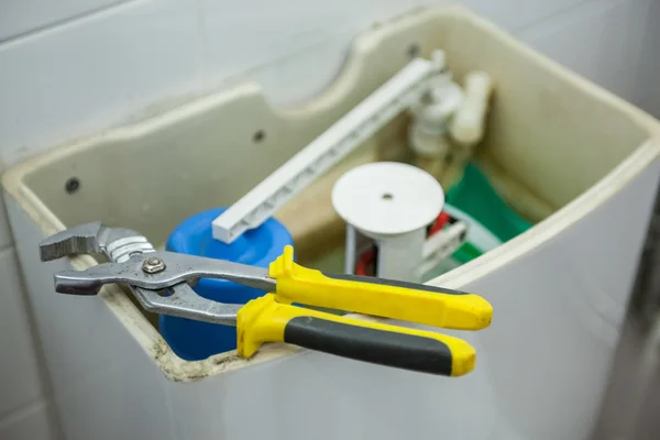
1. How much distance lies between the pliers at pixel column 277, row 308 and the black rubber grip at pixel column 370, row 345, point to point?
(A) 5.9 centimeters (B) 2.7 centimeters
(A)
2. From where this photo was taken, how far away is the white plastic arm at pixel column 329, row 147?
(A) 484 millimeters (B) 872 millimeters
(B)
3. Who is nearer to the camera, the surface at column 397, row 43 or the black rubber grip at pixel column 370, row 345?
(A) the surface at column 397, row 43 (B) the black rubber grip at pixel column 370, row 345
(B)
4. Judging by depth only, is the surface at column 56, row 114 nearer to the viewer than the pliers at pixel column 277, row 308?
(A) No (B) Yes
(A)
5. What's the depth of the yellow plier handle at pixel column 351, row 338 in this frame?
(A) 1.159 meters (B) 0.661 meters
(B)
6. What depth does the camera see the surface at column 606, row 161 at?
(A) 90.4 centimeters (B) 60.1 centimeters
(A)
